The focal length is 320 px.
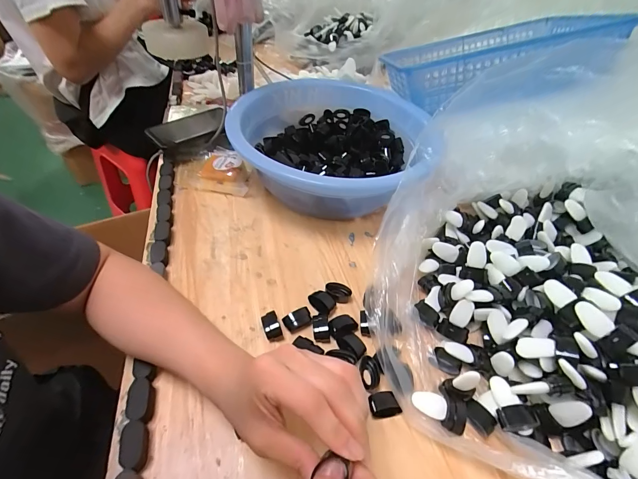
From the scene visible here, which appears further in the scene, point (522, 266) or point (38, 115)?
point (38, 115)

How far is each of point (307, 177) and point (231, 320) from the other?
0.201 m

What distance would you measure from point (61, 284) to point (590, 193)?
0.629 meters

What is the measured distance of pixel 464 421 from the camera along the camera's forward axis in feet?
1.047

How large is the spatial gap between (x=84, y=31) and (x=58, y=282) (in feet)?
2.305

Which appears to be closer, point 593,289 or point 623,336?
point 623,336

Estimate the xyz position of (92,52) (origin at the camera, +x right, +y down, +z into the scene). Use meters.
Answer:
(-0.498, -0.412, 0.707)

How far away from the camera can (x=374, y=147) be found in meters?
0.594

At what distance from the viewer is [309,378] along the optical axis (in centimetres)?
20.8

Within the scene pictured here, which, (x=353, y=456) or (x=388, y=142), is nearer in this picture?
(x=353, y=456)

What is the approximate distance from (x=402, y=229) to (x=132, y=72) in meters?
0.848

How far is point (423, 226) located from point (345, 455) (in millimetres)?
311

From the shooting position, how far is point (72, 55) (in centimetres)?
67.1

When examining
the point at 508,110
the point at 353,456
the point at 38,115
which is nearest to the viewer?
the point at 353,456

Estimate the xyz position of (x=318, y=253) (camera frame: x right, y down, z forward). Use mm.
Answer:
(-1, 21, 470)

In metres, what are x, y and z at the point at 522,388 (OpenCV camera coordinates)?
(0.200, 0.146, 0.316)

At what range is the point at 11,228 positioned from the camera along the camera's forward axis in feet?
0.820

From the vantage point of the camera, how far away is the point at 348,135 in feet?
1.983

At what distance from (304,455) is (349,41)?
1040 millimetres

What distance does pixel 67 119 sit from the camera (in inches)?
35.20

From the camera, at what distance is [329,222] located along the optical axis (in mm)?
526

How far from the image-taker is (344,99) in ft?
2.121

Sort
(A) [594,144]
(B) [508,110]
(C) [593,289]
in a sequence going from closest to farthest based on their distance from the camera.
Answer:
(C) [593,289], (A) [594,144], (B) [508,110]
